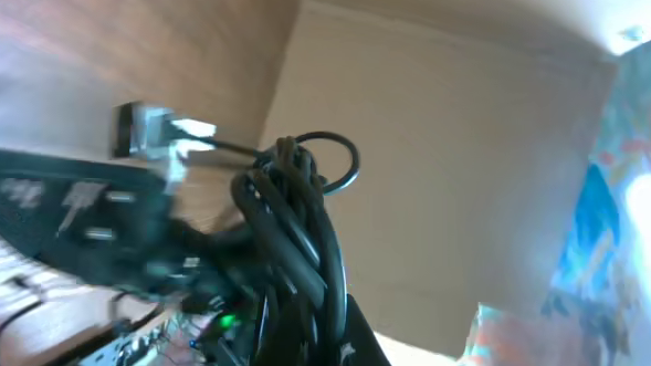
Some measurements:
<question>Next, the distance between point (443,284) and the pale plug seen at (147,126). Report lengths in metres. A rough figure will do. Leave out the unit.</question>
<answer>0.83</answer>
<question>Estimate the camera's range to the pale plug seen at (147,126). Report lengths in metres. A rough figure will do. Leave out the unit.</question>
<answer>0.25</answer>
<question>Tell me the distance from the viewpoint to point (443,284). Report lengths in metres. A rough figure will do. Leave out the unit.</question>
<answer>0.90</answer>
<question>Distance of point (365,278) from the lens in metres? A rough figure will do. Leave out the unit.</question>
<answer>0.93</answer>
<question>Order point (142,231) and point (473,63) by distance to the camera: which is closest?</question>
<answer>point (142,231)</answer>
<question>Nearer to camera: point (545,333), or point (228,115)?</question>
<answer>point (228,115)</answer>
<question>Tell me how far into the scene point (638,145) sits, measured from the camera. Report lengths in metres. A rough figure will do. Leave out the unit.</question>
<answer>2.24</answer>
